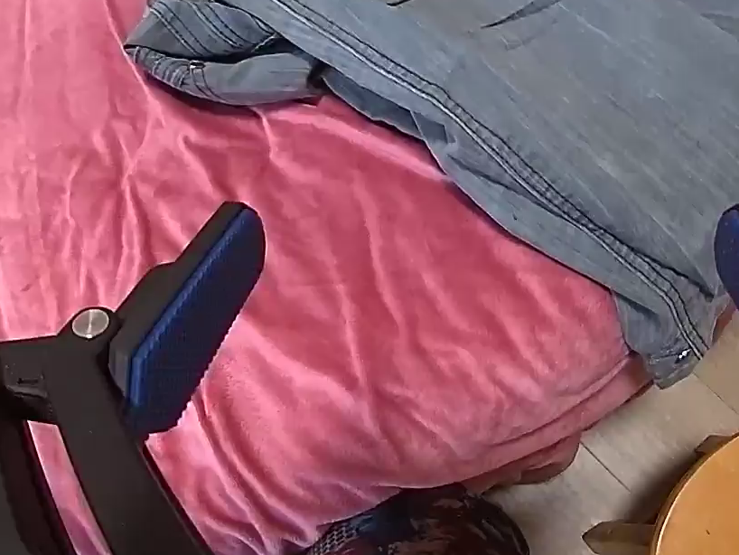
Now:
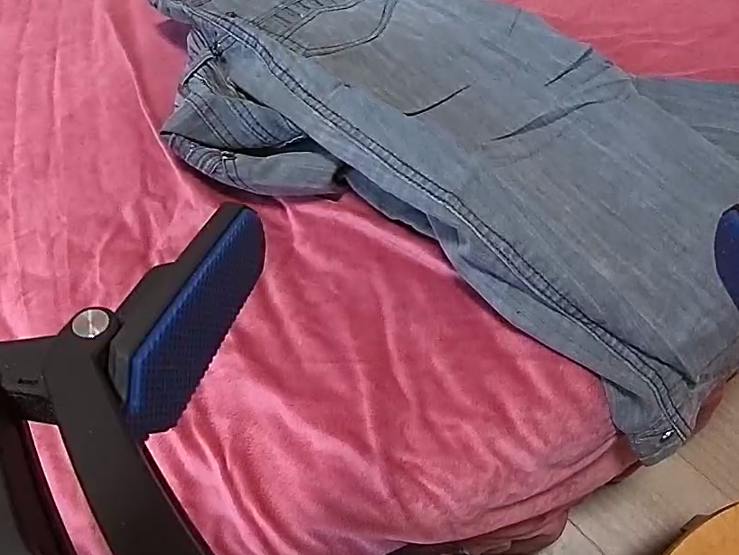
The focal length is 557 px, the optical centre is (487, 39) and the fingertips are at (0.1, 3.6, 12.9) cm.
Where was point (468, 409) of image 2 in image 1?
[464, 333]
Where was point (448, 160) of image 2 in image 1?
[431, 49]
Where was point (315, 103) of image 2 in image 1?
out of view
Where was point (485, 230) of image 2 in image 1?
[475, 126]
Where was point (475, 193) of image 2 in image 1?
[462, 84]
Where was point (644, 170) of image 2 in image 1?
[649, 58]
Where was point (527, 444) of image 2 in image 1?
[531, 370]
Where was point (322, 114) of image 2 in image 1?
[293, 9]
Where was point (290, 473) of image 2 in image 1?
[271, 414]
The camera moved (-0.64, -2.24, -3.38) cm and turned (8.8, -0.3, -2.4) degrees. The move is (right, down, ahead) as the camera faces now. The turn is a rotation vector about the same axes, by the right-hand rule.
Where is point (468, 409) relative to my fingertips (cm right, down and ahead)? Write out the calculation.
Match in image 1: (464, 333)
Lens distortion: too large to triangulate
Estimated depth ≈ 25.2 cm
Right of the camera ≈ -1.0 cm
Down from the camera ≈ 20.0 cm
Offset = (right, down, depth) - fingertips = (-1.0, 20.0, 25.2) - (0.1, 3.6, 12.9) = (-1.1, 16.4, 12.3) cm
Is that point where the fingertips would close? no
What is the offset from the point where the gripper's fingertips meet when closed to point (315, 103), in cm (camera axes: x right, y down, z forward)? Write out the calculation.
Match in image 1: out of view, so can't triangulate
Estimated depth ≈ 36.2 cm
Right of the camera ≈ -11.6 cm
Down from the camera ≈ 4.3 cm
Offset = (right, down, depth) - fingertips = (-11.6, 4.3, 36.2) - (0.1, 3.6, 12.9) = (-11.7, 0.7, 23.3) cm
Is that point where the fingertips would close? no
